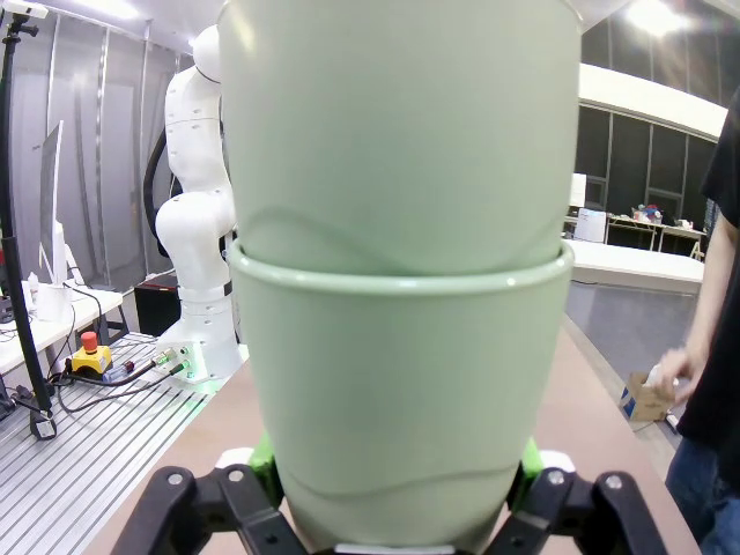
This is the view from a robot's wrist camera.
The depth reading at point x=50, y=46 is 2061 mm.
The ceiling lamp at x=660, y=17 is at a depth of 3524 mm.
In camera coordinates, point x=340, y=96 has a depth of 55 mm.
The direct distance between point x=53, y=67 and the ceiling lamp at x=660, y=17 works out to 6549 mm.
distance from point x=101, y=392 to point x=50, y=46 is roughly 3059 mm
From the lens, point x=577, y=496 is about 85 mm away.
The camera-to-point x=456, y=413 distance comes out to 71 mm.
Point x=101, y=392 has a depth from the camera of 751 mm.
